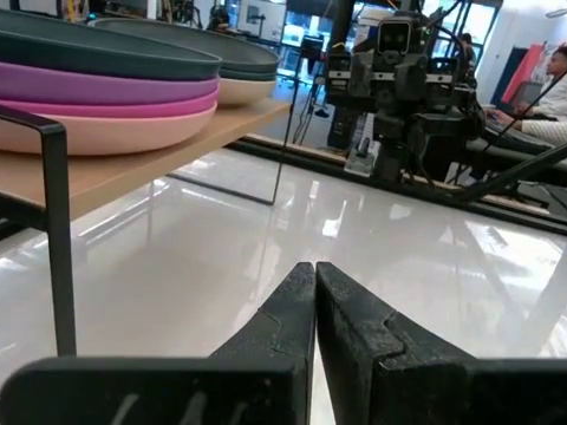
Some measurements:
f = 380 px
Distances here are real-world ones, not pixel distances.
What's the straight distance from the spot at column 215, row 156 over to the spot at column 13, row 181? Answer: ~22.5 inches.
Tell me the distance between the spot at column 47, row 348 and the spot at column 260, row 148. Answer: ~22.2 inches.
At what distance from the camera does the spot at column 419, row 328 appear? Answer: ~2.6 inches.
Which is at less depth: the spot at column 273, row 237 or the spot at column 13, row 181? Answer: The spot at column 13, row 181.
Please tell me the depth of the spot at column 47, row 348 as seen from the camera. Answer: ~10.6 inches.
